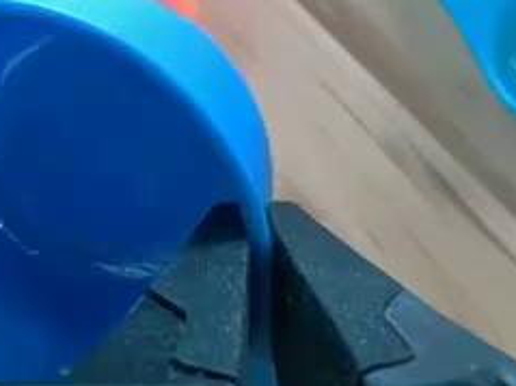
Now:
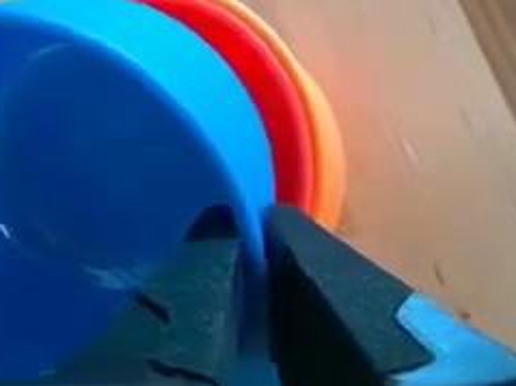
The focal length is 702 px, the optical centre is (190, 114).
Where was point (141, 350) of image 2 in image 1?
on the gripper
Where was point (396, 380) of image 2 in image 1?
on the gripper
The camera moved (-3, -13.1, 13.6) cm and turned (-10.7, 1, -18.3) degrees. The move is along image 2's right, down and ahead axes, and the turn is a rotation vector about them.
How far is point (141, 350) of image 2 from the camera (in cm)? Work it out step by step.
In image 1: it moves with the camera, so can't triangulate
Estimated depth: about 6.3 cm
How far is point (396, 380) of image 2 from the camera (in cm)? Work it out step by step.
In image 1: it moves with the camera, so can't triangulate
Estimated depth: about 5.8 cm
